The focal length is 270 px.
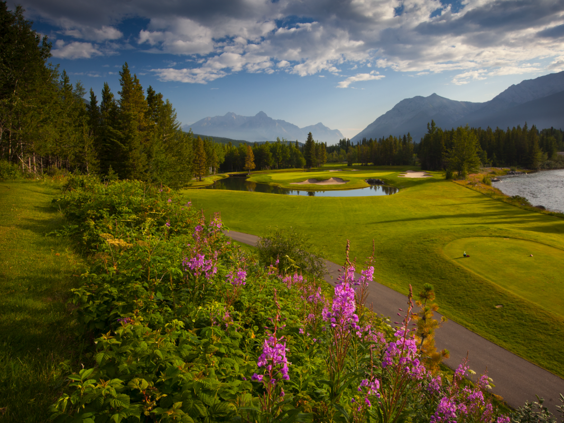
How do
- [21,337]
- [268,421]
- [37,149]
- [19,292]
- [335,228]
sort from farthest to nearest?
[37,149], [335,228], [19,292], [21,337], [268,421]

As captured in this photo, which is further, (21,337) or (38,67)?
(38,67)

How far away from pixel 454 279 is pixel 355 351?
15.1 metres

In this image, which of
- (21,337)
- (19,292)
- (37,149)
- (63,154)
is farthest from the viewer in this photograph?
(63,154)

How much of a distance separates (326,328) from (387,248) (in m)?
18.3

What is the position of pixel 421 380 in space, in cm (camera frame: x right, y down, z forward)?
(216, 260, 410)

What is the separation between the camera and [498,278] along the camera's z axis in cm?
1419

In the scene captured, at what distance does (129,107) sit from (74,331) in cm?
4244

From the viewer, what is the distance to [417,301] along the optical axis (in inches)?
168

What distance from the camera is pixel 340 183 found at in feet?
226

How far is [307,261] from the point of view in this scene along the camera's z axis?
14.5m

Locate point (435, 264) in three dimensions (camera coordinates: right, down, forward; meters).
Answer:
(9.64, 3.30, 16.66)

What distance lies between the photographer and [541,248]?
17377 mm

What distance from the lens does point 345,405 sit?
2768 mm

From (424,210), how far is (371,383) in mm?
34876

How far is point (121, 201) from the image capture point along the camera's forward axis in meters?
8.62

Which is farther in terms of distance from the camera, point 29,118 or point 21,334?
point 29,118

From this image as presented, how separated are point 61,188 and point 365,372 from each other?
17973mm

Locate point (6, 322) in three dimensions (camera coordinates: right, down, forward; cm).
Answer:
(-425, 172, 436)

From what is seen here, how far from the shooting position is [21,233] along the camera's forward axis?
8.49 m

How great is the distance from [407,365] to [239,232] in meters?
22.7

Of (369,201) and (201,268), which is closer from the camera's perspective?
(201,268)

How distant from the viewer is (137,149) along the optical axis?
37.5 meters
